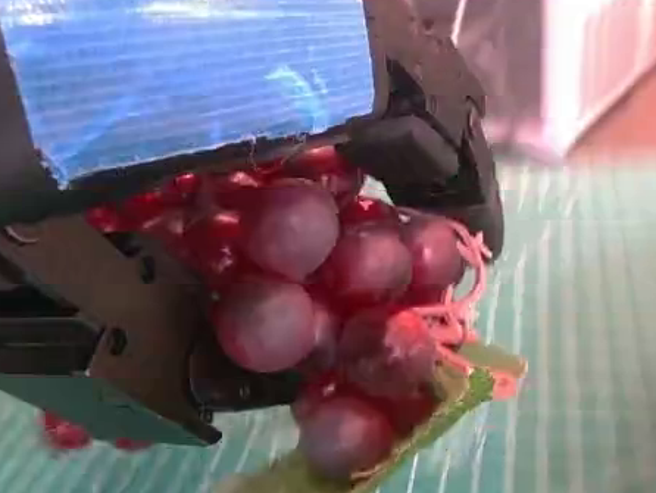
- Which is closer: the surface at (496, 483), the surface at (265, 448)?
(1) the surface at (496, 483)
(2) the surface at (265, 448)
- (1) the surface at (496, 483)
- I'd like the distance from the camera to the surface at (419, 486).
(1) 275 mm
(2) 444 mm
(3) 171 mm
- (3) 171 mm
- Work out how far the green mat near (565, 401) is from the camera's viewpoint.
(1) 185 mm
(2) 52 mm
(3) 347 mm
(4) 98 mm
- (1) 185 mm
- Which is the more distant of the surface at (637, 461) and the surface at (609, 230)?
(1) the surface at (637, 461)
(2) the surface at (609, 230)
- (2) the surface at (609, 230)
- what is distance of the surface at (480, 312) to the camera
(1) 464 mm
(2) 228 mm
- (2) 228 mm
- Estimate how far from the lens the surface at (100, 479) is.
(1) 47 mm
(2) 122 mm
(3) 76 mm
(4) 198 mm
- (4) 198 mm
